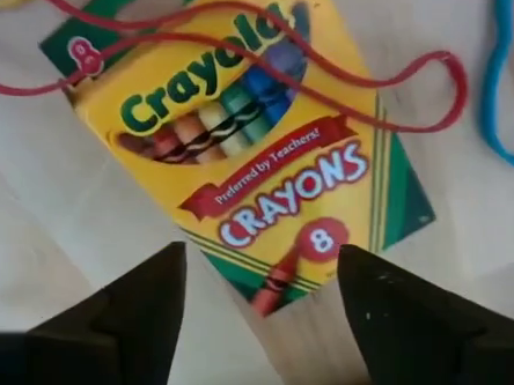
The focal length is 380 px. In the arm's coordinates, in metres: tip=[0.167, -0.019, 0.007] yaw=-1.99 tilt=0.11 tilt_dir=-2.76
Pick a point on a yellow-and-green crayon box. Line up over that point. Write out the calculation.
Yellow-and-green crayon box: pixel (246, 158)
Going straight down, the gripper lands at: (258, 234)
Offset right in the image ≈ -0.005 m
Offset up in the image ≈ 0.025 m
Image right, in the arm's axes = (cos(yaw), sin(yaw)) = (cos(-1.99), sin(-1.99)) = (-0.407, -0.913)
Image up, in the arm's axes = (-sin(yaw), cos(yaw)) = (0.913, -0.407)
Move = offset right × image right + offset up × image up = -0.005 × (-0.407, -0.913) + 0.025 × (0.913, -0.407) = (0.025, -0.006) m
Goal = tip + move = (0.167, -0.019) + (0.025, -0.006) = (0.192, -0.025) m
Distance to move = √(0.025² + (-0.006)²) = 0.026 m
Lined up before moving (within 0.02 m)? 0.026 ≥ 0.02, so no
